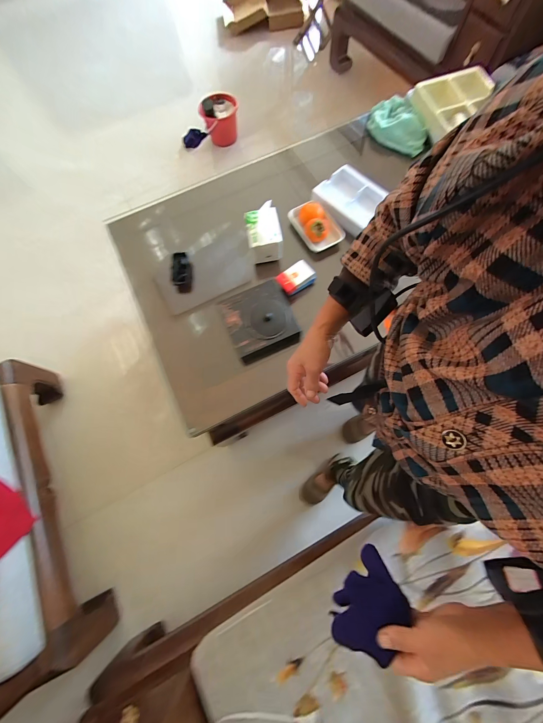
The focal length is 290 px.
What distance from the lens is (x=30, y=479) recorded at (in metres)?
0.943

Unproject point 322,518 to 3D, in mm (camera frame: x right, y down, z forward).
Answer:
(194, 601, 1098)

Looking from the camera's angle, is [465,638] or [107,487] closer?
[465,638]

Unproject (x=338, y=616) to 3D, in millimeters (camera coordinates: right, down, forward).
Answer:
(102, 389, 437)

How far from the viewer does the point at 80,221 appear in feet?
5.646

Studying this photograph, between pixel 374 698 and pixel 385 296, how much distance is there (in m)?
0.835

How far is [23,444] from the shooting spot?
998 millimetres

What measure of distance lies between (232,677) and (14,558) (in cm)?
65.9

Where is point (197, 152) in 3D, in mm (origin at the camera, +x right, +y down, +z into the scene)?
(-460, -1300, 1786)

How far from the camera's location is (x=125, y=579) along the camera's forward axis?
110.3 centimetres

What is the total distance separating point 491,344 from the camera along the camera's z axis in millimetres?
193

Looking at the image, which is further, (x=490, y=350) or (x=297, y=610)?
(x=297, y=610)

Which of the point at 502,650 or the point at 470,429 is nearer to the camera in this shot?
the point at 470,429

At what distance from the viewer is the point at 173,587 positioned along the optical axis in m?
1.109

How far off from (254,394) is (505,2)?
6.394 feet

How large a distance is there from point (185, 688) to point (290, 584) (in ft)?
0.996

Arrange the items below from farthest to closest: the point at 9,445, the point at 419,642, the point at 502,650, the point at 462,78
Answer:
1. the point at 462,78
2. the point at 9,445
3. the point at 419,642
4. the point at 502,650

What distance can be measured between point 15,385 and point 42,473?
347 mm

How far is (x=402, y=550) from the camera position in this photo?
69.0cm

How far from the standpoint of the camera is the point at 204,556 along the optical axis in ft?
3.817

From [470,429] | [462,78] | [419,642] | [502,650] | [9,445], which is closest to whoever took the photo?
[470,429]

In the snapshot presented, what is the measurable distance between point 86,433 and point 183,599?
809 mm

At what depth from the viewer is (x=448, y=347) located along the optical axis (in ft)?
0.795
